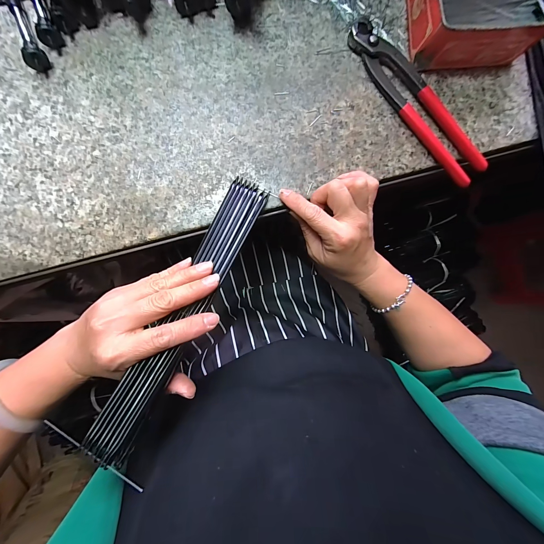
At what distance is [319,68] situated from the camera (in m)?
0.26

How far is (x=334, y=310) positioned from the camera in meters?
0.43

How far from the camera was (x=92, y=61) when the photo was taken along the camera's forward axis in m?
0.25

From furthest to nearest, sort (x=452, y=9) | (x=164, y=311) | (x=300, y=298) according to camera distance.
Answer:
1. (x=300, y=298)
2. (x=452, y=9)
3. (x=164, y=311)

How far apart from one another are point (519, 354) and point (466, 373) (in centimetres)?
137.3

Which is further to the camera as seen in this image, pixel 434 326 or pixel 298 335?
pixel 298 335

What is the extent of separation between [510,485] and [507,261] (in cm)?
117.0

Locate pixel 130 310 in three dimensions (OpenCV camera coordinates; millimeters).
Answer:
(-108, 29, 193)

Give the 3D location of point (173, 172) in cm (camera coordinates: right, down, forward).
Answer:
(-10.2, -10.3, 26.0)

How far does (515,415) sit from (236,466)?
24.8 cm

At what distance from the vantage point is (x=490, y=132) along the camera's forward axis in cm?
27.3

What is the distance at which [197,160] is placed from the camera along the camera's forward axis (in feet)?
0.86

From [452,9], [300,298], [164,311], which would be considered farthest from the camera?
[300,298]

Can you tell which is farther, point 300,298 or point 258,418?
point 300,298

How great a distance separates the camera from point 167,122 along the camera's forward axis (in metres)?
0.26

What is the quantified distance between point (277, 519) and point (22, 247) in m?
0.33

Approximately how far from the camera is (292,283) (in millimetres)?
447

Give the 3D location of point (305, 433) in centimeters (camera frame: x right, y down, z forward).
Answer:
(2.8, 13.1, 20.5)

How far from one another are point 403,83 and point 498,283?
47.55 inches

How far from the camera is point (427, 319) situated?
0.29 meters

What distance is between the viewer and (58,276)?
638mm

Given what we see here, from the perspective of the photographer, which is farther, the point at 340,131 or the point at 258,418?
the point at 340,131

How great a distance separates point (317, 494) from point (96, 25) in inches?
17.73
